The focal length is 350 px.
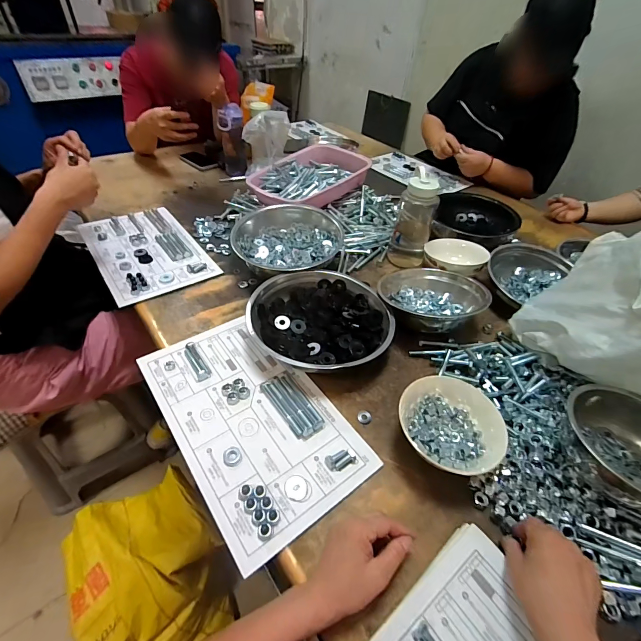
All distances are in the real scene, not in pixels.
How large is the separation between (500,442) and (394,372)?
0.208 m

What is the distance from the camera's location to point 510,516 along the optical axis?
1.523ft

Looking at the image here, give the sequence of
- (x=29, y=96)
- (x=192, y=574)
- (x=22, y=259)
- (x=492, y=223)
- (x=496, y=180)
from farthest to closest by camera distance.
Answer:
1. (x=29, y=96)
2. (x=496, y=180)
3. (x=492, y=223)
4. (x=192, y=574)
5. (x=22, y=259)

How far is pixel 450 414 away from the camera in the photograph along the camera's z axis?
54.4cm

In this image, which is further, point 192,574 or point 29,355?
point 192,574

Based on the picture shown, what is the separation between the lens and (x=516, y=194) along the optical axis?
133.8cm

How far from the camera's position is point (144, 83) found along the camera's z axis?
1318mm

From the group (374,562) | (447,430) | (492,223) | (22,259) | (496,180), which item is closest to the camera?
(374,562)

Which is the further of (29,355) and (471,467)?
(29,355)

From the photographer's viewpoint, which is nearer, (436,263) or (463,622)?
(463,622)

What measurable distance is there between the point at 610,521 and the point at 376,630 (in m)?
0.331

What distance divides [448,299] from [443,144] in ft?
2.687

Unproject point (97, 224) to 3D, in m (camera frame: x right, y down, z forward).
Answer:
(-0.602, -0.259, 0.946)

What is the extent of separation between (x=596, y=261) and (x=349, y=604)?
65.0cm

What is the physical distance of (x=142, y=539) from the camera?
89.7 cm

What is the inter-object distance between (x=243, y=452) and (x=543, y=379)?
51.0 centimetres

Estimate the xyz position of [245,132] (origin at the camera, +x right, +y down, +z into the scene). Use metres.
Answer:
(-0.256, -0.640, 1.194)

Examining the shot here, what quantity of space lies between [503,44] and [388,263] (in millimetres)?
920

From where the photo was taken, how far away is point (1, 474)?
1149mm

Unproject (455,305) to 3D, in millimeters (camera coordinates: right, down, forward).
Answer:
(290, -33, 756)

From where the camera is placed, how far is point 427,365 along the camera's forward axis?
656mm

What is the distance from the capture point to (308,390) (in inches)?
23.23

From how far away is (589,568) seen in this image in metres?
0.362
